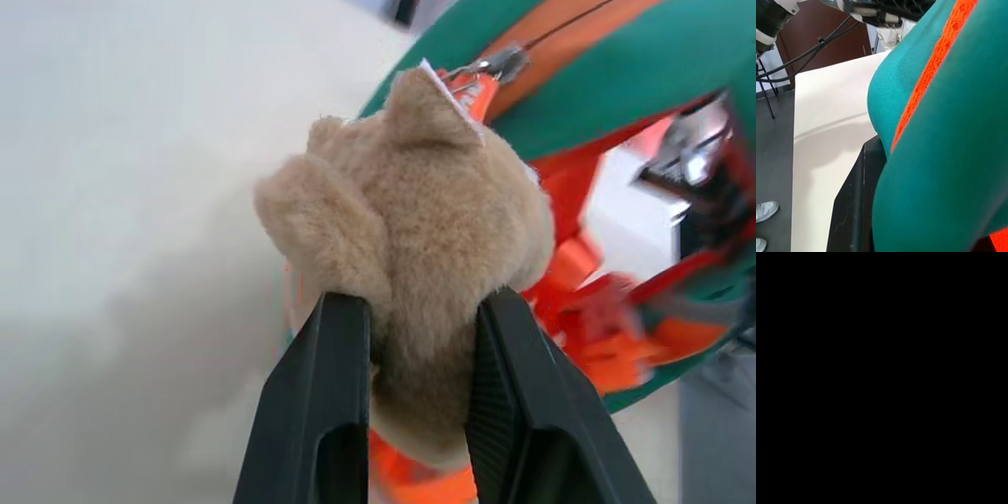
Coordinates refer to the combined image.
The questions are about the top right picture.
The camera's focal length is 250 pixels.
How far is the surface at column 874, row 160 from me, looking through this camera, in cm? About 7.4 centimeters.
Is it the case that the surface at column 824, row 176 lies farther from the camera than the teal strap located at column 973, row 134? Yes.
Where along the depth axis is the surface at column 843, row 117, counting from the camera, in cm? About 47.9 centimeters.
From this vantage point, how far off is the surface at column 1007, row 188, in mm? About 51 millimeters.
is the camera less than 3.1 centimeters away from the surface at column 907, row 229 No.
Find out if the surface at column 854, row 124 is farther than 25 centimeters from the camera Yes.
